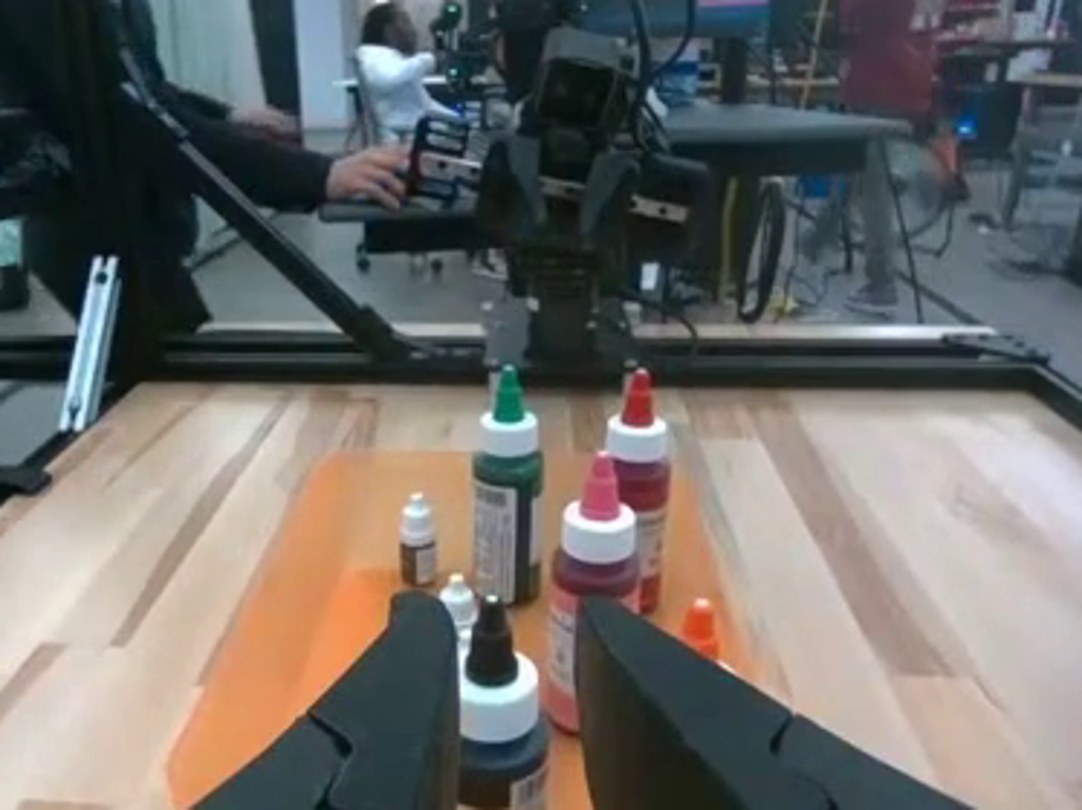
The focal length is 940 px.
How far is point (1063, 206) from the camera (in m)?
4.289
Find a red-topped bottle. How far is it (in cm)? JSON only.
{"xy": [637, 429], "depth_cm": 43.1}
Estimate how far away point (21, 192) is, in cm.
78.5
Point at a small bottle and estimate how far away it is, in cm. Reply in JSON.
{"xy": [501, 721], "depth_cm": 26.2}
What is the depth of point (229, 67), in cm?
495.5
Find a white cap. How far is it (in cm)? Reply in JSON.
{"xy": [418, 516], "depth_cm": 48.3}
